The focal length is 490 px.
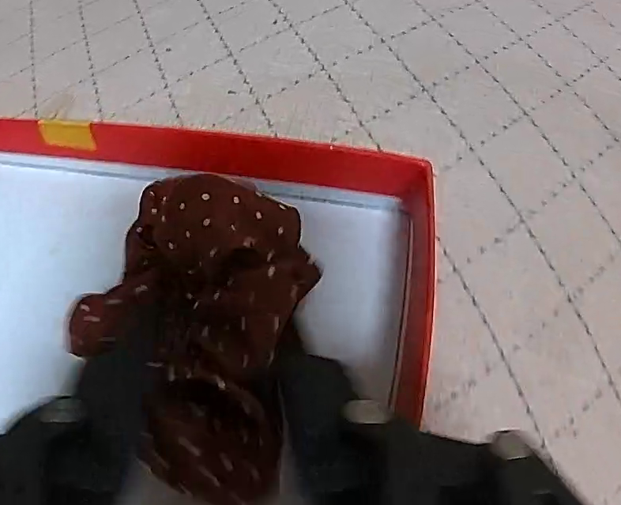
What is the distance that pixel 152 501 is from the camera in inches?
5.11

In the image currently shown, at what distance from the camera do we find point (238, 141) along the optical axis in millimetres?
159

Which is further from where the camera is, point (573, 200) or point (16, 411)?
point (573, 200)

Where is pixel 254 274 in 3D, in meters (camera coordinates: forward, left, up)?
(0.129, 0.015, -0.006)

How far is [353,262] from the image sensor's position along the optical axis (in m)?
0.16

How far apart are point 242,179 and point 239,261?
4.9 centimetres

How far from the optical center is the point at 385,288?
158 millimetres

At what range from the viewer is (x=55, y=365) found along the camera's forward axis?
0.478ft

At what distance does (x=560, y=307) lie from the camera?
0.516ft

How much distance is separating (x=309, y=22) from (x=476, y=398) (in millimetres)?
184

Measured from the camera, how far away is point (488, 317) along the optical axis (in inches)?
6.22

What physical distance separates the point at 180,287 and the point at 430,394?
85mm

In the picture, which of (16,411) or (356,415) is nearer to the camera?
(356,415)

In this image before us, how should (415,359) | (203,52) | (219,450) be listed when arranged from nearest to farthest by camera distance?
(219,450) → (415,359) → (203,52)

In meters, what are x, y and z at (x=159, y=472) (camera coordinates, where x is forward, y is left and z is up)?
(0.110, 0.035, -0.056)

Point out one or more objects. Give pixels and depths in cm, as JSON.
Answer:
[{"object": "tray", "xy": [257, 141], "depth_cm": 15.7}, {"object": "dark red dotted scrunchie", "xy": [217, 280], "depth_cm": 13.1}]

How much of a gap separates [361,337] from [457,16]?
0.17m

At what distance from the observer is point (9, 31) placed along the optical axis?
23.8cm
